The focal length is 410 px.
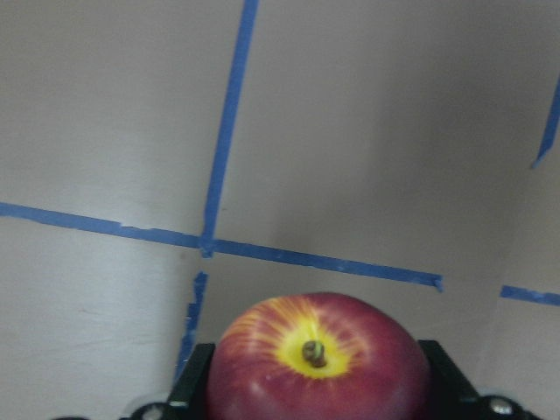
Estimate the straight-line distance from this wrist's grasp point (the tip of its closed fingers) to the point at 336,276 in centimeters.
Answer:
15.7

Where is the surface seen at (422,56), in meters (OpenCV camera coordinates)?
(0.103, -0.115, 0.300)

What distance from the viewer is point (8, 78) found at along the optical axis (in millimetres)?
279

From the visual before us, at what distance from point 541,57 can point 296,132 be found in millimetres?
195

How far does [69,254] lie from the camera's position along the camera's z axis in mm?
297

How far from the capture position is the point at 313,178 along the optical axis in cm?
30.4

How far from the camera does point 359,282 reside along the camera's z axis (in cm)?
31.6

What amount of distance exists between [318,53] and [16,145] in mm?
225

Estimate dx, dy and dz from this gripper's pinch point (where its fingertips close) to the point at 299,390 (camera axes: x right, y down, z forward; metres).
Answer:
(-0.007, 0.001, -0.027)

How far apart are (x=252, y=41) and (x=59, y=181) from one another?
0.560 feet

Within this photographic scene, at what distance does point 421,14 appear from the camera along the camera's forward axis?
0.30m

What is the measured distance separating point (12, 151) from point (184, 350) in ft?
0.62

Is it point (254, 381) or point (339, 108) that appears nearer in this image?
point (254, 381)

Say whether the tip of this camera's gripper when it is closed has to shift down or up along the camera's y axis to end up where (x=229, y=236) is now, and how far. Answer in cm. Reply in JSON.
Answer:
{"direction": "up", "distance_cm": 3.9}

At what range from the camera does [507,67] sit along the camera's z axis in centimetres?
30.5

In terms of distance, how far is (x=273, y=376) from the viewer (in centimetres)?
13.7

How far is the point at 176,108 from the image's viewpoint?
29.0 cm

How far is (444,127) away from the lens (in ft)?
1.01

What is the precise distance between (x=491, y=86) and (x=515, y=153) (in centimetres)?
5.5

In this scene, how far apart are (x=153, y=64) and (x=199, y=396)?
0.23 m

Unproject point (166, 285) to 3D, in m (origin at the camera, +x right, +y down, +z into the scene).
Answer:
(-0.087, 0.056, 0.305)

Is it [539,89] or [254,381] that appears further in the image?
[539,89]

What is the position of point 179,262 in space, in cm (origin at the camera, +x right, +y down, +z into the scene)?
(-7.7, 3.8, 30.4)

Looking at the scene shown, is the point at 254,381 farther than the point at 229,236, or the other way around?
the point at 229,236

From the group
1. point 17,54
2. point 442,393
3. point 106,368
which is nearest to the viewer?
point 442,393

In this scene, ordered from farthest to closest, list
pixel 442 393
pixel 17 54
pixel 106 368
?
pixel 106 368, pixel 17 54, pixel 442 393

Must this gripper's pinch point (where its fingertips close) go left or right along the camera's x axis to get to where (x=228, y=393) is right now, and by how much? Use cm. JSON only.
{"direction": "left", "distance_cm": 3.0}
